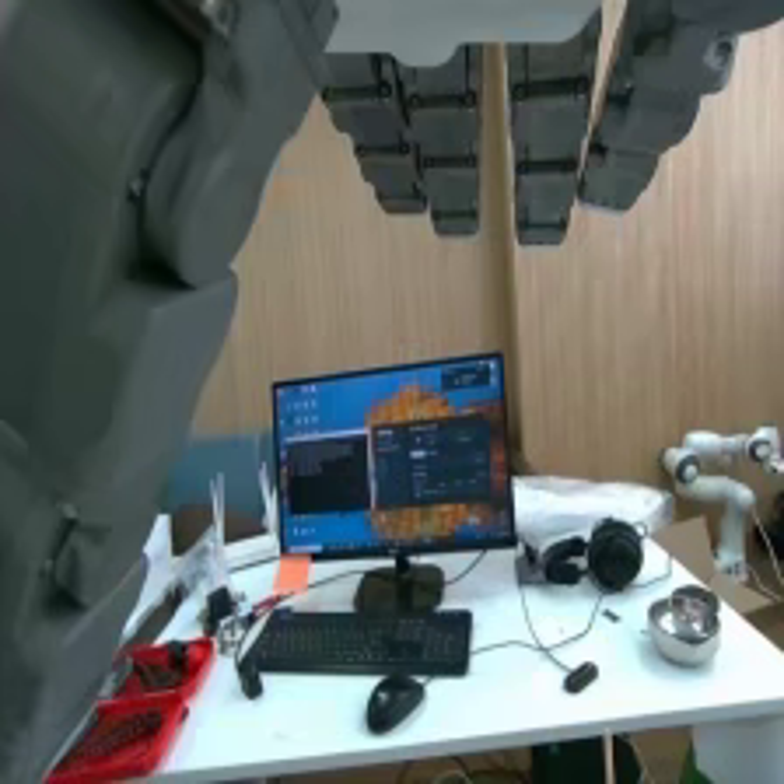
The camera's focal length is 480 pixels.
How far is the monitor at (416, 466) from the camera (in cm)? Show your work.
Actual span ≈ 53.7 cm
Opposite edges: (276, 476), (510, 460)
Span in pixels = √((510 - 276)² + (476 - 460)²) = 235 px
Depth = focal length · actual span / span in pixels = 480 · 53.7 / 235 = 109.7 cm
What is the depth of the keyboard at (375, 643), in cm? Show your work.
Actual span ≈ 43.3 cm
Opposite edges: (257, 641), (470, 645)
Span in pixels = √((470 - 257)² + (645 - 641)²) = 213 px
Depth = focal length · actual span / span in pixels = 480 · 43.3 / 213 = 97.6 cm
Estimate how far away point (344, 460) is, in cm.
110.2
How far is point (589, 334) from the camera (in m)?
2.522
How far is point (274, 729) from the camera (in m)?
0.770
